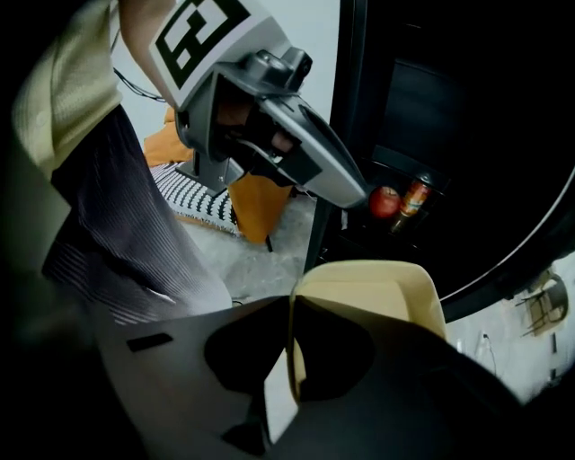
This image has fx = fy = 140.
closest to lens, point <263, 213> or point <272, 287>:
point <263, 213>
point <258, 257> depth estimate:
730 mm
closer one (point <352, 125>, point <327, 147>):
point <327, 147>
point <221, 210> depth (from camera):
489 mm
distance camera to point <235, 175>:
106 mm
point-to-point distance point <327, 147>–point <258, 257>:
718 mm
